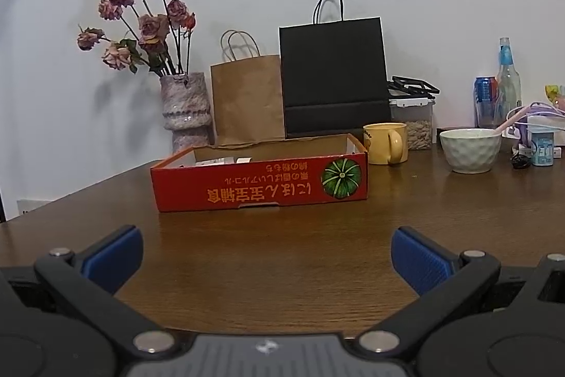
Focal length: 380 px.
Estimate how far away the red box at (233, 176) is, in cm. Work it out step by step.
Real span ~ 32.5 cm
Opposite edges: (152, 184), (366, 165)
Span in pixels = sqrt((366 - 152)**2 + (184 - 165)**2) = 215 px
Depth = focal length * real span / span in pixels = 380 * 32.5 / 215 = 57.4 cm
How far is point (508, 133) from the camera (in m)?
0.700
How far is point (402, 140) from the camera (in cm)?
75.2
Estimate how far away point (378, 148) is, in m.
0.766
